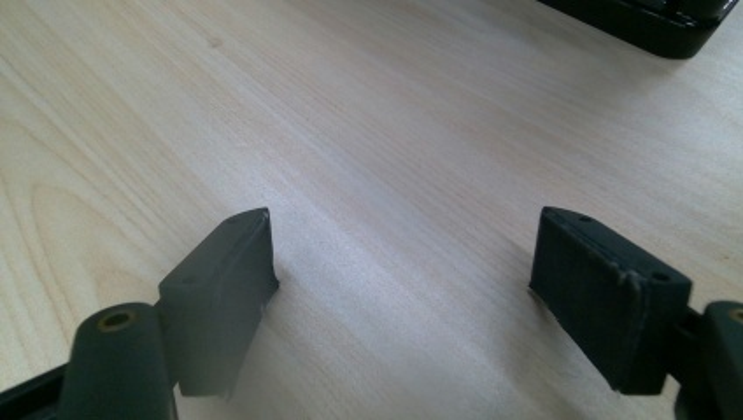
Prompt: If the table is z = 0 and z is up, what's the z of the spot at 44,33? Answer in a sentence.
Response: Its height is 0.0 inches.

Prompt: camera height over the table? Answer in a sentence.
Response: It's 4.0 inches up.

